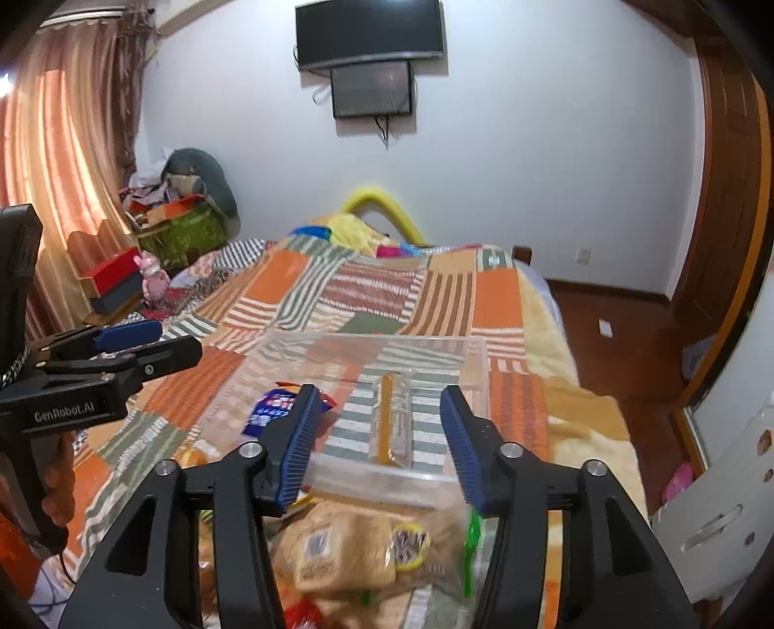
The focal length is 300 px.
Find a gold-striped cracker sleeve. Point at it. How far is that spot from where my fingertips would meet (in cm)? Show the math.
Where the fingertips would meet: at (380, 403), depth ≈ 12.9 cm
Gold-striped cracker sleeve: at (393, 419), depth ≈ 26.2 cm
Forward = object depth - fingertip depth = 26.2 - 12.9 = 13.3 cm
Right of the fingertips ≈ 1.3 cm
Down from the fingertips ≈ 5.2 cm
Distance = √(forward² + right² + down²) = √(13.3² + 1.3² + 5.2²) = 14.3 cm
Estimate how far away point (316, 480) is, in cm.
23.5
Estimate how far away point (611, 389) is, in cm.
95.6
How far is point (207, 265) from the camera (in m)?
1.096
